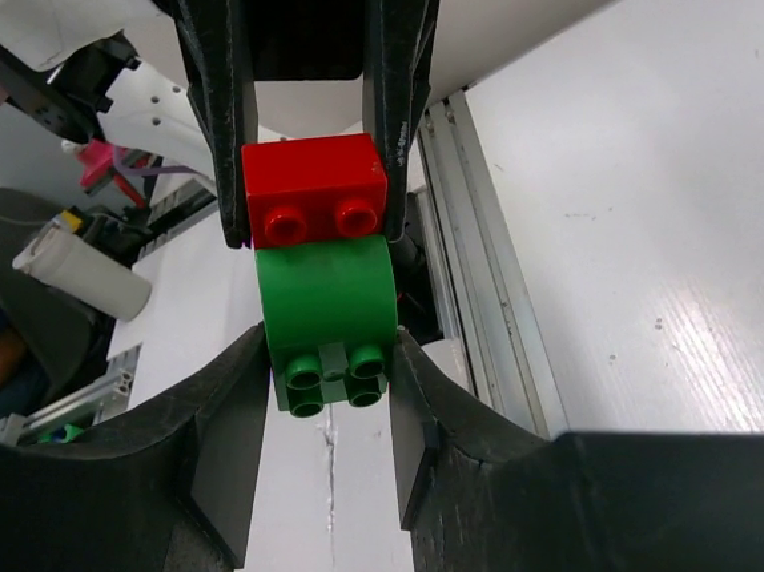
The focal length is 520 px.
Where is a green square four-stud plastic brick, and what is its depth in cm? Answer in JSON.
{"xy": [328, 293], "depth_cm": 12.2}
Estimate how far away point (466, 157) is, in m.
0.60
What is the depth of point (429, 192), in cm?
60.9
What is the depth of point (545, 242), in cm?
47.6
